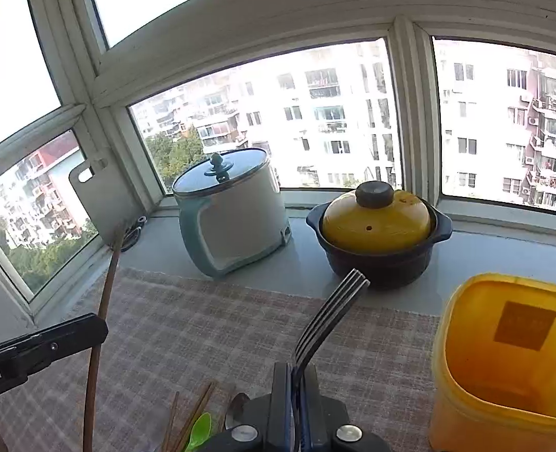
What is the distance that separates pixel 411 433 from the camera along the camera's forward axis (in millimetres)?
229

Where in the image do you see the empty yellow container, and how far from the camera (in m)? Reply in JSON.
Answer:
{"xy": [527, 373], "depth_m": 0.205}

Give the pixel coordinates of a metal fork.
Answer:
(332, 317)

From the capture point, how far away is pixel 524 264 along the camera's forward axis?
366mm

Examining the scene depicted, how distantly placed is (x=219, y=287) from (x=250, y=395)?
8.14 inches

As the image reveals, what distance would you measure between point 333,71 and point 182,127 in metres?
0.378

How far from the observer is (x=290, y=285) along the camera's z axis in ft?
1.486

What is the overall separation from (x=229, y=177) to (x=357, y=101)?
0.250 metres

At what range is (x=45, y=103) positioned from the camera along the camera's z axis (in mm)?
604

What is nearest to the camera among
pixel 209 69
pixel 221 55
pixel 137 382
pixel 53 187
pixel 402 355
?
pixel 402 355

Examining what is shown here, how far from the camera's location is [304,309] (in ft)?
1.324

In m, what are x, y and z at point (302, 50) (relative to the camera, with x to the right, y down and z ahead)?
(0.038, -0.302, 0.479)

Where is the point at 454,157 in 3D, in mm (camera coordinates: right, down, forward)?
(293, -128, 469)

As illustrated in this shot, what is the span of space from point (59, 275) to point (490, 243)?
0.923 metres

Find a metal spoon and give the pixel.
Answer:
(237, 407)

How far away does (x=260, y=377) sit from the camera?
1.083 ft

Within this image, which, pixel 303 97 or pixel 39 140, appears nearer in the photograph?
pixel 303 97

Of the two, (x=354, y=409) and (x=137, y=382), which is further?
(x=137, y=382)

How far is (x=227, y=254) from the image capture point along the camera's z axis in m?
0.490

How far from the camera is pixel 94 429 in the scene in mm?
306

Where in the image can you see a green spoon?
(199, 432)

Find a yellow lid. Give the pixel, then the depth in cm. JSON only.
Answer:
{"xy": [381, 234], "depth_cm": 35.8}
